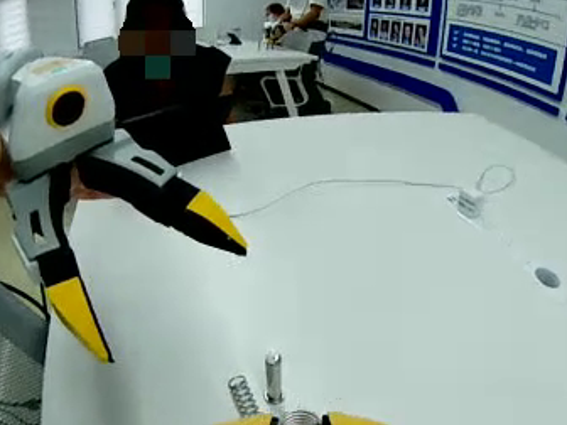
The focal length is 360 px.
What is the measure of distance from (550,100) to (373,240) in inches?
83.87

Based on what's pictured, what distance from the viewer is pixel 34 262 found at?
16.2cm

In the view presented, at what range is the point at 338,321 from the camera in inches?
12.99

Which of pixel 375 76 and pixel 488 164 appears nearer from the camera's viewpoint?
pixel 488 164

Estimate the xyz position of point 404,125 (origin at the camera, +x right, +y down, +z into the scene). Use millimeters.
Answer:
(312, -233, 878)

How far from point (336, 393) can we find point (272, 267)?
0.567ft

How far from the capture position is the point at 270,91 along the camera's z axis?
2.40 metres

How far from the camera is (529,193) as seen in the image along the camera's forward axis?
585 millimetres

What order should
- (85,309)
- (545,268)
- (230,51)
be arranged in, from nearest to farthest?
1. (85,309)
2. (545,268)
3. (230,51)

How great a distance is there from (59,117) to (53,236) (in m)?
0.07

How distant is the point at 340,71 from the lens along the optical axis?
4233 mm

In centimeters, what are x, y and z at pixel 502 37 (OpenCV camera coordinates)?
(147.0, -126.1, 190.7)

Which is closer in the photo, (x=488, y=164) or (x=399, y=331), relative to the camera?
(x=399, y=331)

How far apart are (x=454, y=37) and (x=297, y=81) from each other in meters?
1.31

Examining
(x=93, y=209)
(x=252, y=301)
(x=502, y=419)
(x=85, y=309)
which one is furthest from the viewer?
(x=93, y=209)

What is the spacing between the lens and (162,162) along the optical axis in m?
0.23

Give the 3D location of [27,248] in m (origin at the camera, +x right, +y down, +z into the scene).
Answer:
(-0.144, 0.016, 0.162)

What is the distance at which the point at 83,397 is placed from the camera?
0.25m

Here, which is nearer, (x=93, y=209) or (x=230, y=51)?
(x=93, y=209)

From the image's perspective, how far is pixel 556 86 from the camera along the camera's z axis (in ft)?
5.32

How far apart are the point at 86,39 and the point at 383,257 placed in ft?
14.99

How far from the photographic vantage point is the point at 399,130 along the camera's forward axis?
0.84m

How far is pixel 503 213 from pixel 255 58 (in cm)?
191.5
